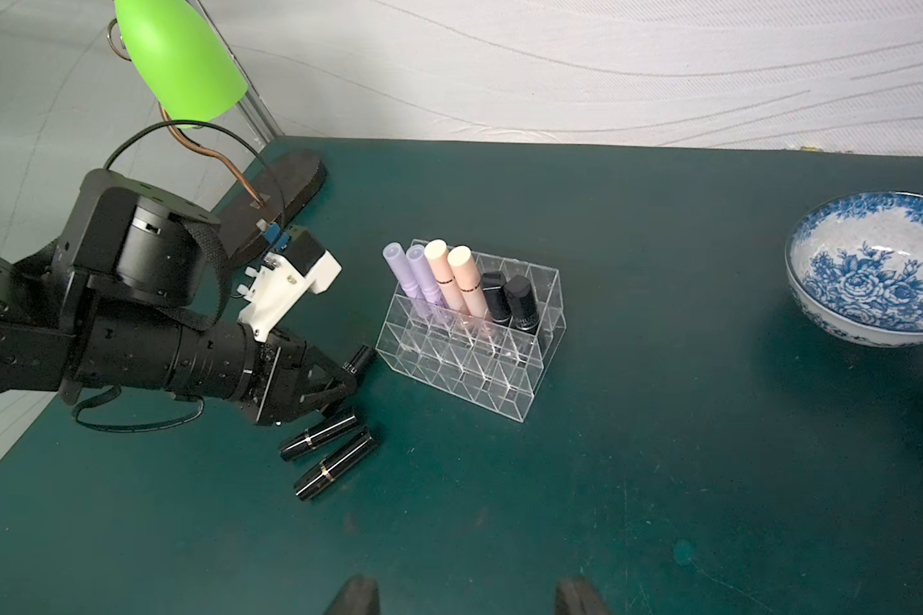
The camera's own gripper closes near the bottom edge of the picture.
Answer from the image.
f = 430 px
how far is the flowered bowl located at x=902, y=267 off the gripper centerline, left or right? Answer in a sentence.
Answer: The side-to-side move that centers the gripper on the flowered bowl located at x=902, y=267 is 31.8 centimetres to the right.
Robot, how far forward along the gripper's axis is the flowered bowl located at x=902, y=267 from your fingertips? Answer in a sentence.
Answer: Looking down the gripper's axis, the fingertips are behind the flowered bowl located at x=902, y=267 by 24.6 centimetres.
